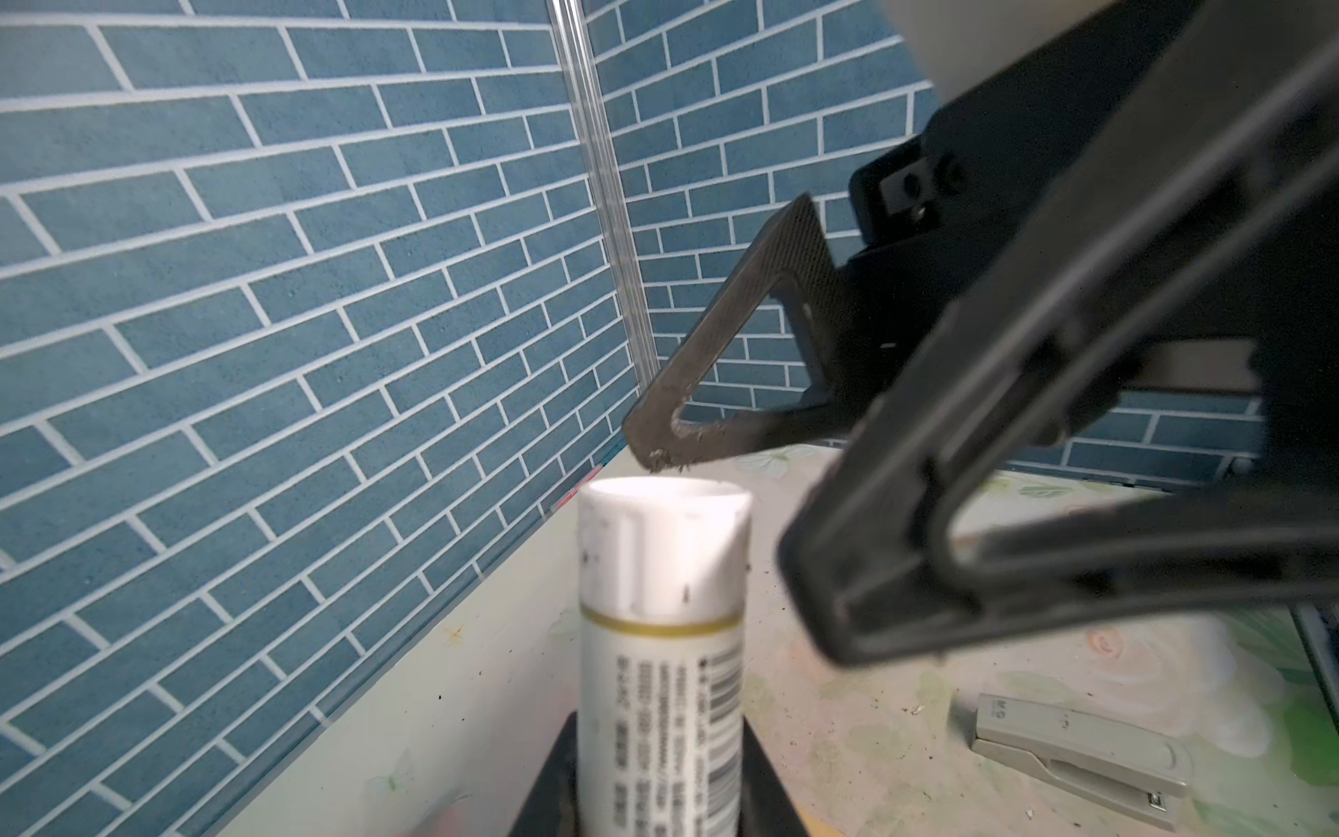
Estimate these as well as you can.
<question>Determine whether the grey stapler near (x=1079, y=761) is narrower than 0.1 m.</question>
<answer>Yes</answer>
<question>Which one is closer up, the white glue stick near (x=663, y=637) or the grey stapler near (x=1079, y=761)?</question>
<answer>white glue stick</answer>
